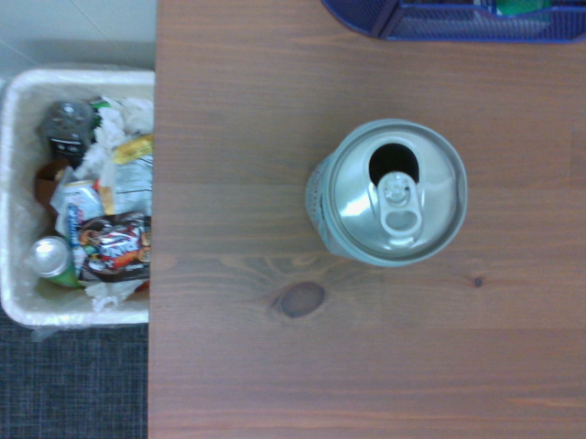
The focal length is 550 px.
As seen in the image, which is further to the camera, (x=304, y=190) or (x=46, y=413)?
(x=46, y=413)

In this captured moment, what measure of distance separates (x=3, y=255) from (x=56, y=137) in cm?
18.7

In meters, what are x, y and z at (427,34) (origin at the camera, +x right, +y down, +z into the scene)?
(0.082, -0.111, 0.343)

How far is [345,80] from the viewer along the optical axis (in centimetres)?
35.5

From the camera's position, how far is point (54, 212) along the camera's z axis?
0.809 m

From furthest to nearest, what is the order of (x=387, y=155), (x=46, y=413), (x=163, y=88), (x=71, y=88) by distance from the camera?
(x=46, y=413) → (x=71, y=88) → (x=163, y=88) → (x=387, y=155)

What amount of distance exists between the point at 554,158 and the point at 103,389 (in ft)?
3.294

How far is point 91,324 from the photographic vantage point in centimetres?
73.6

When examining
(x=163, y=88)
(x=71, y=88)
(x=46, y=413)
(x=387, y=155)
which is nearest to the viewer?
(x=387, y=155)

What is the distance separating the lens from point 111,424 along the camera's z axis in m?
1.114

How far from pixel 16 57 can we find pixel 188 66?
0.580m

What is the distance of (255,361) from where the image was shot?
1.165 ft

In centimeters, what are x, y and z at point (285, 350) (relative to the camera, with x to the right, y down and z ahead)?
(-0.6, 8.7, 35.6)

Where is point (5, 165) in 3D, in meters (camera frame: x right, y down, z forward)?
(-0.367, -0.063, 0.714)

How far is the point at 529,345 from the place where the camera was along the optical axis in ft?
1.197

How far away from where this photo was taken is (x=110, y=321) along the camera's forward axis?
29.20 inches

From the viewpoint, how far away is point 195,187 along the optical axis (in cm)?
35.1

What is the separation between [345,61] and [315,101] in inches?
1.26

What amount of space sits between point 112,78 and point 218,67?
0.458 metres

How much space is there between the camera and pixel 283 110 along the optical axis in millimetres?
353

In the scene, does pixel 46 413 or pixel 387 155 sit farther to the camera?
pixel 46 413

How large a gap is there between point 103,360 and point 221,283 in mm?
864
